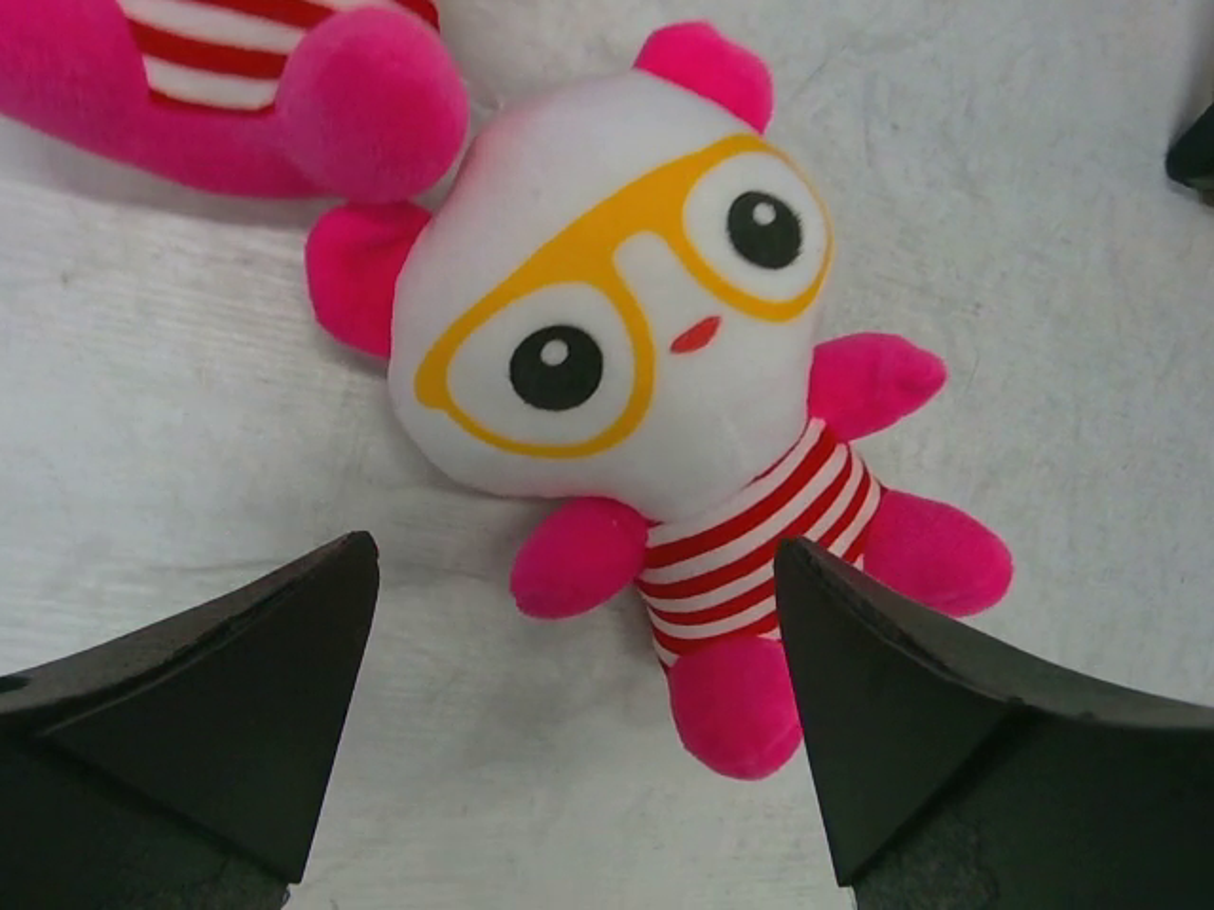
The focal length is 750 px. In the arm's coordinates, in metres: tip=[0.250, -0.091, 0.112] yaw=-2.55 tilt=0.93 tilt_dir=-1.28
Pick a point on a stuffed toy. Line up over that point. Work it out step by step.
Stuffed toy: pixel (592, 327)
Spot straight below the gripper: (481, 512)
Gap right in the picture ≈ 0.008 m
Gap up in the picture ≈ 0.046 m
Picture right, in the arm's axes = (cos(yaw), sin(yaw)) = (cos(-2.55), sin(-2.55)) = (-0.830, -0.558)
Picture up, in the arm's axes = (-sin(yaw), cos(yaw)) = (0.558, -0.830)
Move = gap right · picture right + gap up · picture up = 0.008 · (-0.830, -0.558) + 0.046 · (0.558, -0.830) = (0.019, -0.043) m
Target = tip + move = (0.250, -0.091) + (0.019, -0.043) = (0.269, -0.134) m
Distance to move = √(0.019² + (-0.043)²) = 0.047 m
Lined up before moving (within 0.02 m)? 0.047 ≥ 0.02, so no
